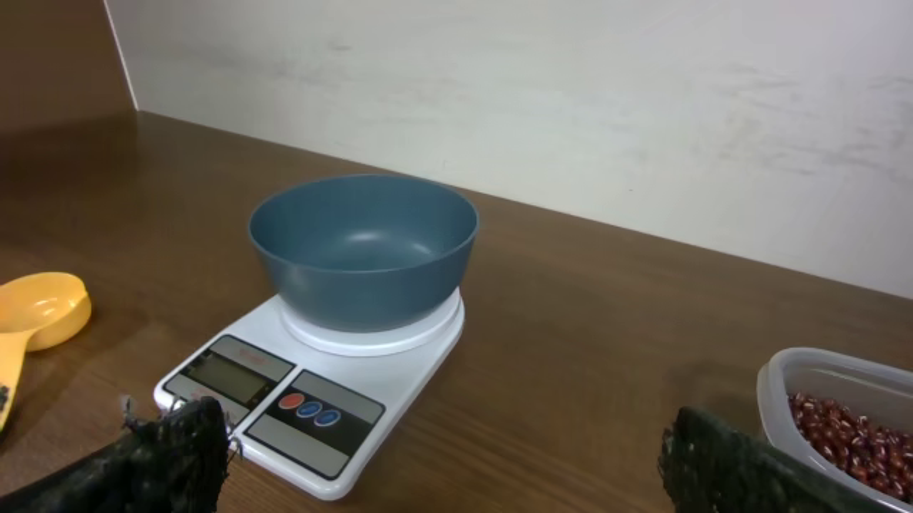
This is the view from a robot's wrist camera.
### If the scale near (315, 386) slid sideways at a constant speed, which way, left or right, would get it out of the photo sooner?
left

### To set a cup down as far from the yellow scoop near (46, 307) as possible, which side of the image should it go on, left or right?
right

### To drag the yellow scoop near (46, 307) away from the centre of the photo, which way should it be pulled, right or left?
left

